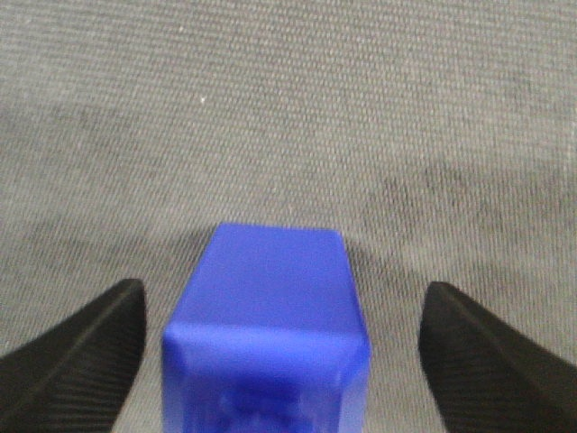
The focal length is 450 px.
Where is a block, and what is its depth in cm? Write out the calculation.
Pixel: (271, 308)
Edges: (165, 328), (365, 328)
Size in pixels = 365 - 165 = 200 px
Real size ≈ 4.4 cm
Depth = focal length · real size / size in pixels = 450 · 4.4 / 200 = 9.9 cm
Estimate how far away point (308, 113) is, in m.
0.158
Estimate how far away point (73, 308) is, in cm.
17.9
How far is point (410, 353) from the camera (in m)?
0.180
